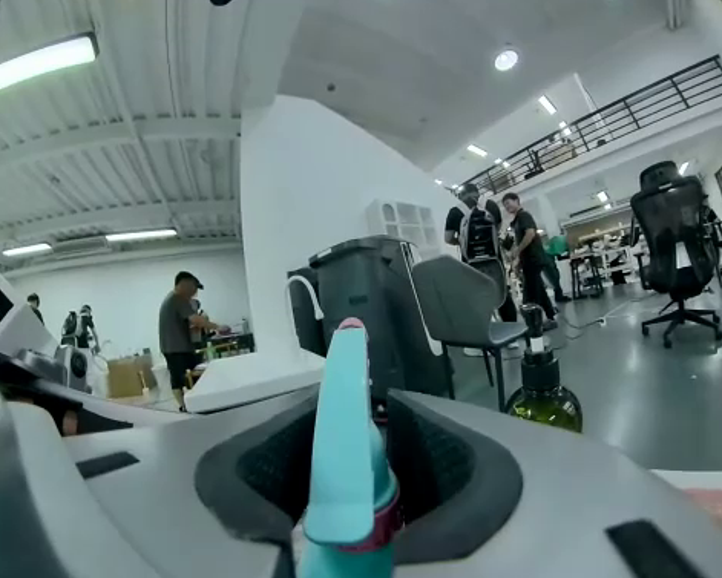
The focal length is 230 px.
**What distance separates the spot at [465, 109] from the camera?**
approx. 190.8 inches

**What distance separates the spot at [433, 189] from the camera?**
approx. 136.5 inches

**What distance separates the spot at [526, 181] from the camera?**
approx. 163.6 inches

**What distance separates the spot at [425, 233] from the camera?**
approx. 116.0 inches

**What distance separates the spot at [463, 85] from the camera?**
approx. 163.5 inches

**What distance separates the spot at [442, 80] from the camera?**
approx. 162.1 inches

